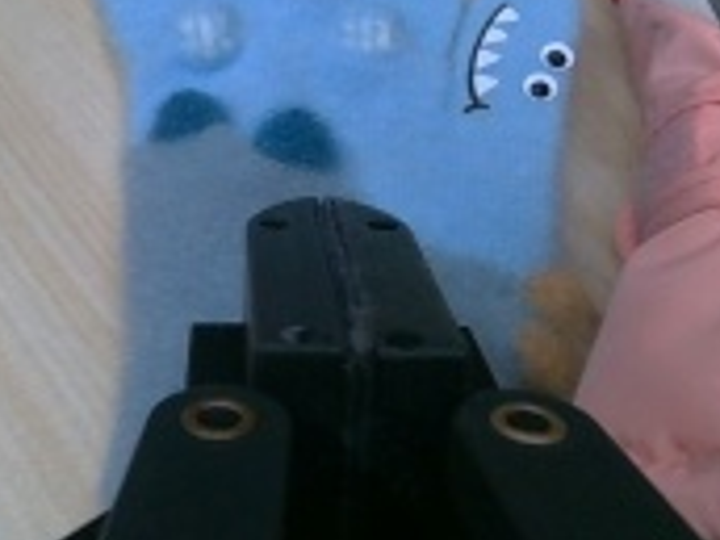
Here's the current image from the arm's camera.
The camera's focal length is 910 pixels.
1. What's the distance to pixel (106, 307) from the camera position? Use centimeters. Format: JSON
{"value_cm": 14.7}
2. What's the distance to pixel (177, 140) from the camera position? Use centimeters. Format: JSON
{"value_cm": 15.9}
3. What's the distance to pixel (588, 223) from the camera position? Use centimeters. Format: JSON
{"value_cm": 15.9}
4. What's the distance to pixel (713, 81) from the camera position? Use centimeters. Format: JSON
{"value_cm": 13.3}
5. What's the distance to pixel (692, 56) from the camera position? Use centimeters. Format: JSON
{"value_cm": 13.8}
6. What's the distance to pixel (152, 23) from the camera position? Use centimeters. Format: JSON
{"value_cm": 16.6}
